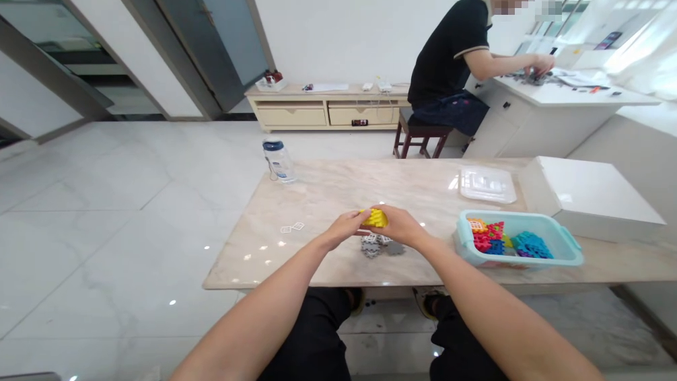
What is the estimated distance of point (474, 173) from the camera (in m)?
0.84

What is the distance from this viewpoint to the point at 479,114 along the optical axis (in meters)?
1.16

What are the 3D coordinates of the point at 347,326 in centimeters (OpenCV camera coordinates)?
(3.3, 66.9, 72.9)

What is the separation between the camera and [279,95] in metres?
1.84

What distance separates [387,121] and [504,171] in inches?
52.89

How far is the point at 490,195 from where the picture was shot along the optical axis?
2.393ft

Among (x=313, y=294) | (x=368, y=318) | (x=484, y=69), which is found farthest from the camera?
(x=484, y=69)

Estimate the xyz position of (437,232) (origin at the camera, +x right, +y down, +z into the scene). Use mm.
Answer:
(304, 169, 611)

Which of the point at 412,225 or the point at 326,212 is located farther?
the point at 326,212

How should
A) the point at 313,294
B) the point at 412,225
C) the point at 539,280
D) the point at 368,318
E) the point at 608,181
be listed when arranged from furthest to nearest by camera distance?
the point at 368,318 → the point at 608,181 → the point at 539,280 → the point at 412,225 → the point at 313,294

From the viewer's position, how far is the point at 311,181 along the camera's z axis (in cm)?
86.9

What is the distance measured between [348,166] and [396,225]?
0.56 meters

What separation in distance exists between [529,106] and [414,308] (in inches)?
49.03

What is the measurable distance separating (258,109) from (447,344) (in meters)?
2.21

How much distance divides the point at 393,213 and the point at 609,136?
110.2 centimetres

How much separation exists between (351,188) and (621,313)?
4.354 feet

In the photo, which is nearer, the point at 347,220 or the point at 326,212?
the point at 347,220

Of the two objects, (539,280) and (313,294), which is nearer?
(313,294)

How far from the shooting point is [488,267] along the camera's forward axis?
1.562 ft

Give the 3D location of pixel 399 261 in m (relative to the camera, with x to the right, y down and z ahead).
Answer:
(0.167, 0.259, 0.545)

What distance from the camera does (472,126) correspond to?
1206 millimetres

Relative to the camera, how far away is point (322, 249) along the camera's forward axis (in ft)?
1.24

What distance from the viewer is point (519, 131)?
0.93 meters
